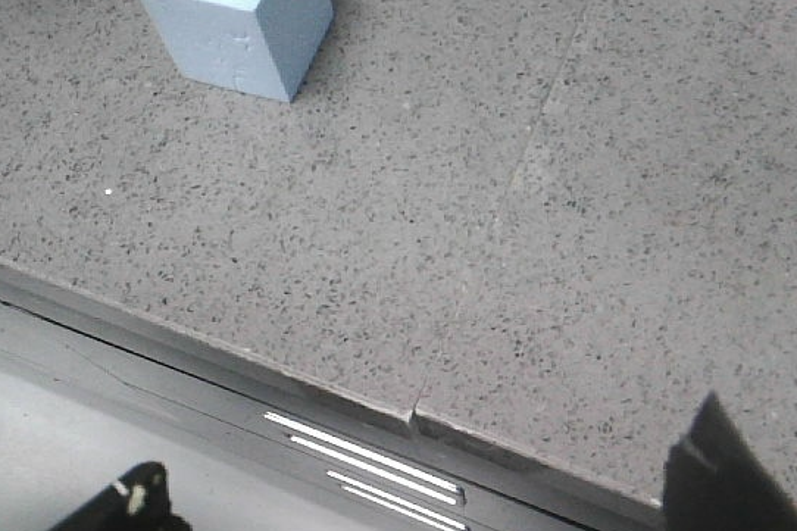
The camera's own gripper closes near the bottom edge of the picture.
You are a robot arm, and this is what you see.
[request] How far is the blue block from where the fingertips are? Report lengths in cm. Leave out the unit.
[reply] 26
